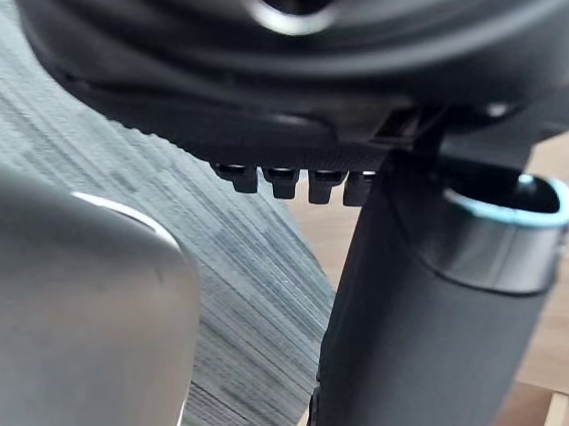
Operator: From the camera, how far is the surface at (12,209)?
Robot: 120 millimeters
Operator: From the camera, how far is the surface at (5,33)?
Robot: 506 millimeters
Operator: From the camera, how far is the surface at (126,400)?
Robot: 126 millimeters
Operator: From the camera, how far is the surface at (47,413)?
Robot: 105 millimeters
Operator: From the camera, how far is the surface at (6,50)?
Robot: 504 millimeters
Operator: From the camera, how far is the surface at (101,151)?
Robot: 557 millimeters
